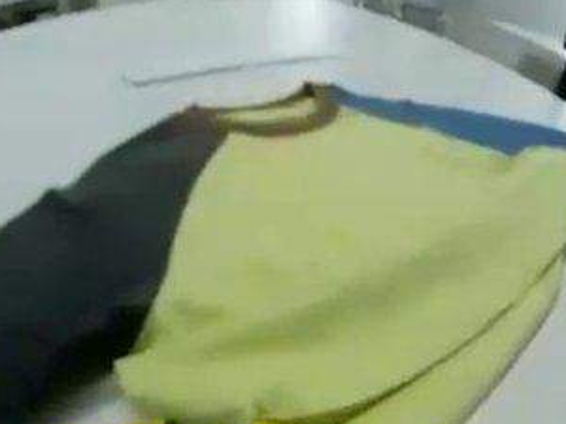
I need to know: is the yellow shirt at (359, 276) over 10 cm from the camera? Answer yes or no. Yes.
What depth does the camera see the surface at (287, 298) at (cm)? 16.4
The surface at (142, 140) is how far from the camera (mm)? 265
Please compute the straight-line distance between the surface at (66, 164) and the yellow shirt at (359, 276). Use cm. 20.5
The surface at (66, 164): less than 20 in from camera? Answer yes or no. Yes.
